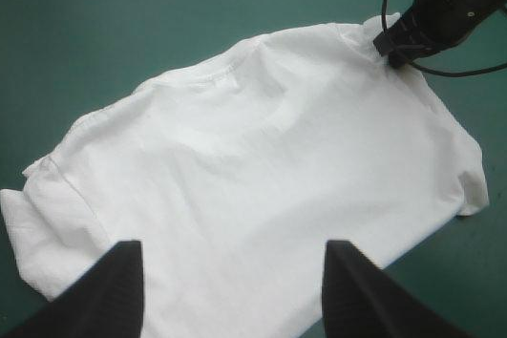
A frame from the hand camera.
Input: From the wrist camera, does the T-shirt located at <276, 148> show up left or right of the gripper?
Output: Right, I think.
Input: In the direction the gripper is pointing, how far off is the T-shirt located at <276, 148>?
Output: 14.4 inches ahead.
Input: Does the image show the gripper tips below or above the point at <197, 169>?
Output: In the image, the gripper tips are below the point at <197, 169>.
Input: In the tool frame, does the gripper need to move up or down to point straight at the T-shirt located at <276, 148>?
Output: Shift down.
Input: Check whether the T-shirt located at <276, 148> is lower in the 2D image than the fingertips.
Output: No.
